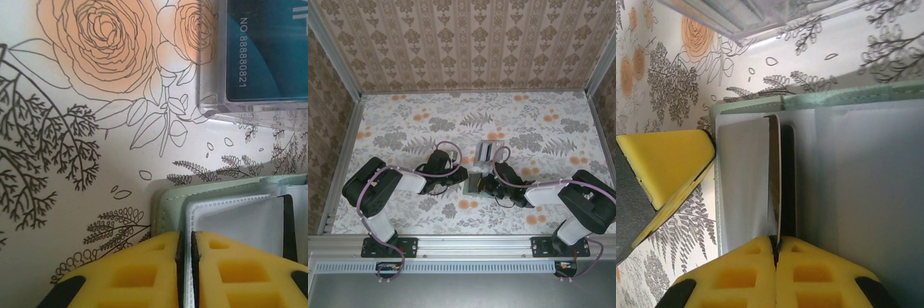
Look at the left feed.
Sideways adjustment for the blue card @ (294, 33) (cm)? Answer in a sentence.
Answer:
Laterally, the blue card @ (294, 33) lies away from the gripper tips by 3.8 cm right.
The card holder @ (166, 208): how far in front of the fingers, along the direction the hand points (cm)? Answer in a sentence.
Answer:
For the fingertips to be even with the card holder @ (166, 208), the arm must advance 0.7 cm.
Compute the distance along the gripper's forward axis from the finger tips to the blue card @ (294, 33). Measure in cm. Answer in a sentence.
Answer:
Depth-wise, along the approach, the blue card @ (294, 33) lies in front of the fingers by 3.6 cm.
